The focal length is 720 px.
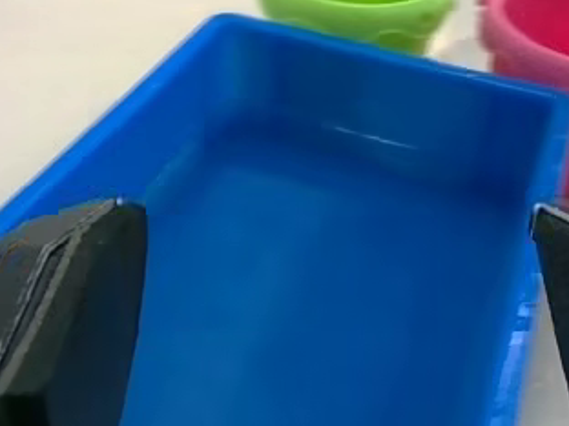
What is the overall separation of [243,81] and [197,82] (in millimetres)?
30

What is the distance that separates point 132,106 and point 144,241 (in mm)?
212

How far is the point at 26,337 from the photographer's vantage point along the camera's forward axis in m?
0.062

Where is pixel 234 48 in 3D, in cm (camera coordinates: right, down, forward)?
(-2.6, -8.2, 35.7)

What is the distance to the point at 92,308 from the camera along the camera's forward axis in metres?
0.071

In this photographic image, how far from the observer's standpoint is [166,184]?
343mm

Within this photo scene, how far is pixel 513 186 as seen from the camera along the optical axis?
33.7 centimetres

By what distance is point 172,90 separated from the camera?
0.325 m

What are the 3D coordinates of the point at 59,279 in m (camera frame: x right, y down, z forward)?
(-0.021, 0.006, 0.068)

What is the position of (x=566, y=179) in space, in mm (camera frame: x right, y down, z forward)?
(143, -17, 357)

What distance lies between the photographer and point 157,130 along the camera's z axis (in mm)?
324

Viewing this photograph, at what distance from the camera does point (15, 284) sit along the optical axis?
0.221 ft

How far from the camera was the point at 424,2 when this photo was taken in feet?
1.159

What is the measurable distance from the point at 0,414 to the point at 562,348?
0.226 feet

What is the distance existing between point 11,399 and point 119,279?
2.5 cm

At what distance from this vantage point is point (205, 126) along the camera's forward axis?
366 mm
